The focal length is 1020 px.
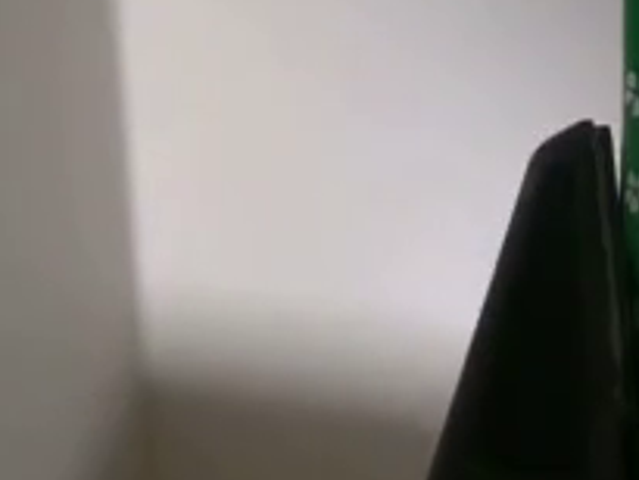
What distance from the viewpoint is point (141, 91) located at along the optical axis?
0.717 feet

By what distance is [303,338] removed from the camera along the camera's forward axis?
23.7 cm

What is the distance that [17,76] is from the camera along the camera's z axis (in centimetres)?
18.5

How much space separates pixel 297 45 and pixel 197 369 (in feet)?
0.271

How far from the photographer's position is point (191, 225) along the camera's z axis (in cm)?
23.1

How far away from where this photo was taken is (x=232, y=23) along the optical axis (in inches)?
8.16

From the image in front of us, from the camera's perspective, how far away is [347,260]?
0.225m

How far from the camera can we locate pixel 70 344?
0.218 meters

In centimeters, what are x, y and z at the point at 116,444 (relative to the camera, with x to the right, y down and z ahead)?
(-4.2, 4.5, 24.4)

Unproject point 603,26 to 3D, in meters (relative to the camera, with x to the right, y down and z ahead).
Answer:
(0.053, -0.040, 0.185)

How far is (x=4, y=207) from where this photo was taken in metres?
0.190

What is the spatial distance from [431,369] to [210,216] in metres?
0.058

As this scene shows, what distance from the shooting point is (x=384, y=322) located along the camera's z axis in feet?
0.752

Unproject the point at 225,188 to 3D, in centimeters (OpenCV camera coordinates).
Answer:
(-1.8, -1.1, 22.5)
